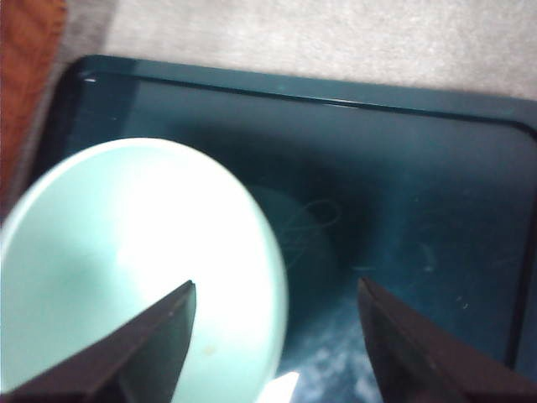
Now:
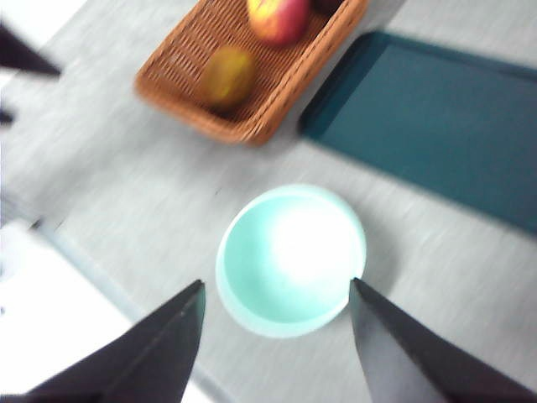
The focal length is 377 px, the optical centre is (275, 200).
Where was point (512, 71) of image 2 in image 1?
[329, 107]
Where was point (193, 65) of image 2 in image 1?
out of view
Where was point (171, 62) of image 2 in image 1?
out of view
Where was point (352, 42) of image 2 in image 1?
[54, 93]
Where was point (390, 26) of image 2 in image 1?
[107, 43]
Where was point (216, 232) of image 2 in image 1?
out of view
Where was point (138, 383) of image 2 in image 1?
on the gripper
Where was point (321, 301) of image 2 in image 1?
out of view
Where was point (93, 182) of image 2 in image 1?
out of view
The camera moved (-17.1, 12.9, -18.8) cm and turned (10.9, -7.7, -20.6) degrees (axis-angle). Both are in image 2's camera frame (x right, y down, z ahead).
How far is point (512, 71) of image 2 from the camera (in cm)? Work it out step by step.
In image 1: (329, 107)
Lens distortion: small
With the camera's turn undone = (329, 107) rotated by (-10.9, 7.7, 20.6) degrees = (396, 211)
Disparity in y = 211 - 71 = 140 px
Pixels from centre = 211 - 200 = 11 px
Depth = (focal length · move down - pixels from centre · move ahead) / disparity = (377 · 12.9 - 11 · (-18.8)) / 140 = (4863.3 - (-206.8)) / 140 = 5070.1 / 140 = 36.2 cm
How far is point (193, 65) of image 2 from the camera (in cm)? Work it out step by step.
In image 1: out of view, so can't triangulate
Depth by eye ≈ 48.6 cm
